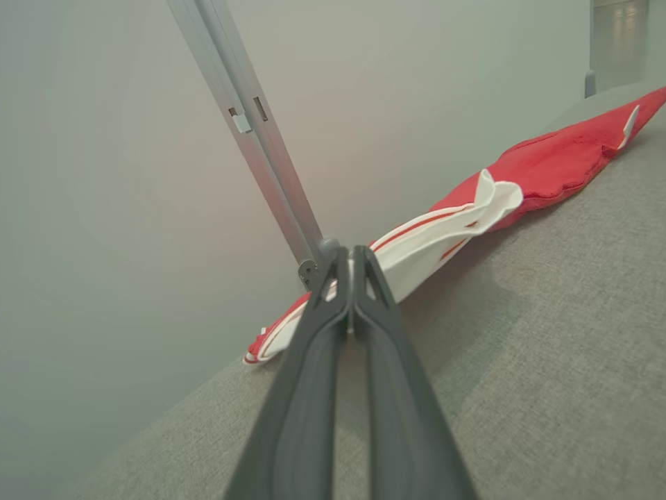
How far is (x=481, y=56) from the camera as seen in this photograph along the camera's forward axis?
687 millimetres

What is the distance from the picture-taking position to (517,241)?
24.5 cm

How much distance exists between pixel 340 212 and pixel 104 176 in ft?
1.174

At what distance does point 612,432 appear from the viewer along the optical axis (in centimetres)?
12.9

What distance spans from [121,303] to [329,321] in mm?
462

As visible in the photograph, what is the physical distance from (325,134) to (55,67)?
1.148 ft

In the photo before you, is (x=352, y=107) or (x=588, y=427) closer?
(x=588, y=427)

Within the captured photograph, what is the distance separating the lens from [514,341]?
178 millimetres

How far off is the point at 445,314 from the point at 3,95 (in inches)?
18.28

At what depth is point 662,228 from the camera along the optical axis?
0.670 ft

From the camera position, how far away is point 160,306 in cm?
47.3

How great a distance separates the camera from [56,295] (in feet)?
1.320

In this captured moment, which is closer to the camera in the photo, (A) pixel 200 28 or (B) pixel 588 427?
(B) pixel 588 427

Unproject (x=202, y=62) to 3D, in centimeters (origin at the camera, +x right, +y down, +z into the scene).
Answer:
(-16.5, -23.8, 42.2)

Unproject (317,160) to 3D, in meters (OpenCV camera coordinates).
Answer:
(-0.025, -0.149, 0.558)

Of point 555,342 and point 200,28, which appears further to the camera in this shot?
point 200,28

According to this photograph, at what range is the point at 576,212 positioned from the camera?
0.249 m
